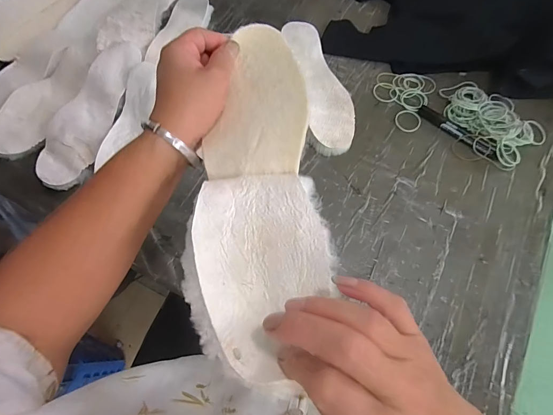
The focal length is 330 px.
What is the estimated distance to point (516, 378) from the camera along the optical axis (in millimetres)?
403

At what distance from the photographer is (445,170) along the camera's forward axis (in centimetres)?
52.5

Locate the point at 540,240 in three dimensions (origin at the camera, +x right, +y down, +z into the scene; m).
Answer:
(0.362, 0.046, 0.472)

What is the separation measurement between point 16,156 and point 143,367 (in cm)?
43.6

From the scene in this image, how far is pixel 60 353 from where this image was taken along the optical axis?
10.50 inches

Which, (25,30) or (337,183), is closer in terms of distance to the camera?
(337,183)

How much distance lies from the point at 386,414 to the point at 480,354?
0.331m

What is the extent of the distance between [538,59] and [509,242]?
1.023 feet

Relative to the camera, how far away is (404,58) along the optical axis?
24.97 inches

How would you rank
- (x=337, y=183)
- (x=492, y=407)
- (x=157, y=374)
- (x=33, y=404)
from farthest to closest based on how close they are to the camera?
(x=337, y=183)
(x=492, y=407)
(x=157, y=374)
(x=33, y=404)

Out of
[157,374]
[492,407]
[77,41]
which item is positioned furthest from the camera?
[77,41]

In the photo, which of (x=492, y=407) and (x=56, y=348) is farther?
(x=492, y=407)

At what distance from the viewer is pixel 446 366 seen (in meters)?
0.412

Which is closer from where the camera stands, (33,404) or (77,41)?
(33,404)

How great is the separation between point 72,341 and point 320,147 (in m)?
0.414

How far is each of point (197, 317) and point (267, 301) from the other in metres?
0.047

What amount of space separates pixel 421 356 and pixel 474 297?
31.8cm

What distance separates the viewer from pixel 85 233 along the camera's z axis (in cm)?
25.2

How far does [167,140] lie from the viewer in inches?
10.85

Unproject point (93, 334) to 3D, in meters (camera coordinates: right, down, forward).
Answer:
(-0.657, 0.459, 1.147)

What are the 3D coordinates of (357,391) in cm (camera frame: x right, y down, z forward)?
(4.0, 9.2, 16.3)

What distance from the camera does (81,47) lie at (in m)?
0.582

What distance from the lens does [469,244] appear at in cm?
47.7
